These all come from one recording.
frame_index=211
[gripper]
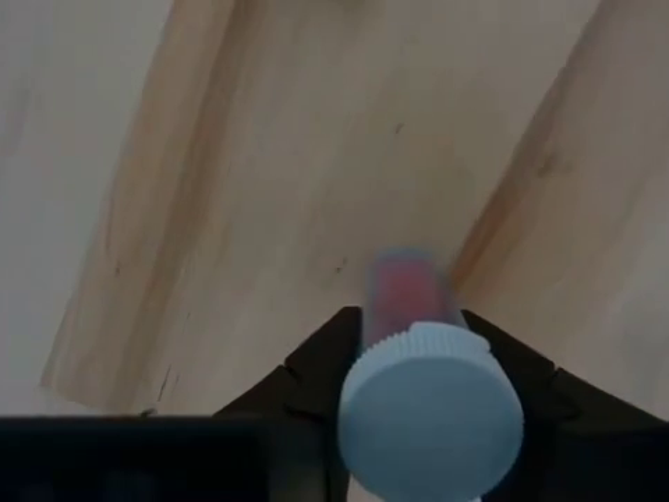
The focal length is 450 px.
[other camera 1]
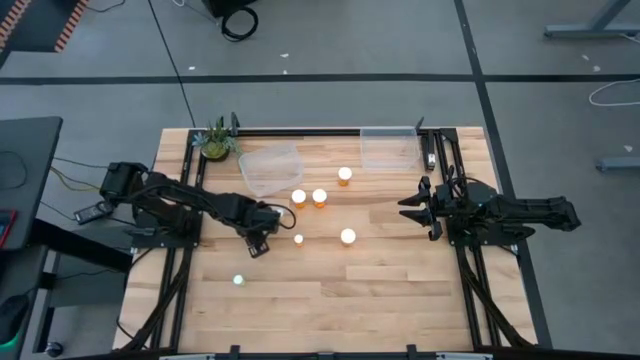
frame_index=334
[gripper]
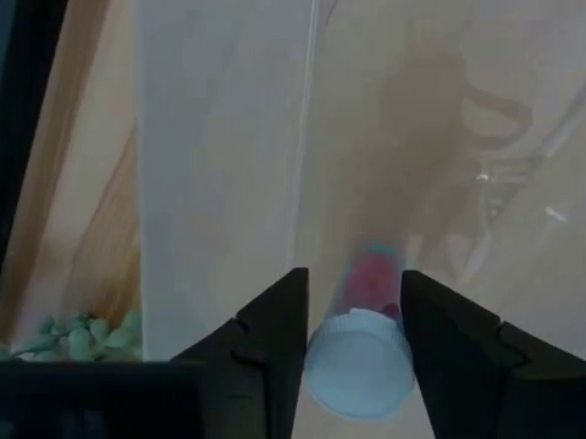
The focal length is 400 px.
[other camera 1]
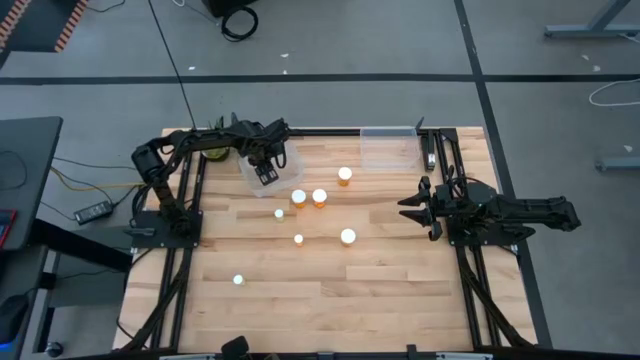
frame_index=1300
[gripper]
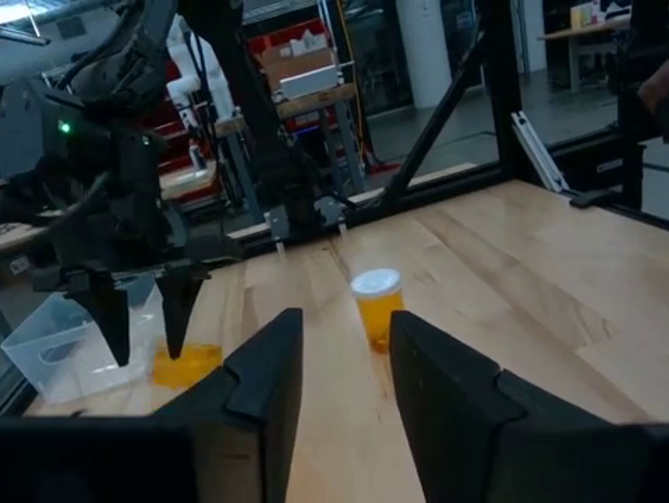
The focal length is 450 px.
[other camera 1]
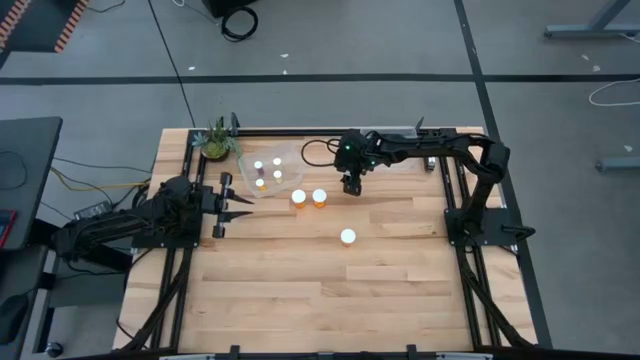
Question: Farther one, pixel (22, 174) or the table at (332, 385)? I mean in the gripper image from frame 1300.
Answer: the table at (332, 385)

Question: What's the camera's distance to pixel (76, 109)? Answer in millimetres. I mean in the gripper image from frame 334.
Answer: About 164mm from the camera.

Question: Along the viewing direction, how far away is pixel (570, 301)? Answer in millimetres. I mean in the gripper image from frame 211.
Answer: Close to 124mm.

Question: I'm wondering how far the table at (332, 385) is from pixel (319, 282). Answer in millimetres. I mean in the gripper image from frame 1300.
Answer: Just about 220mm.

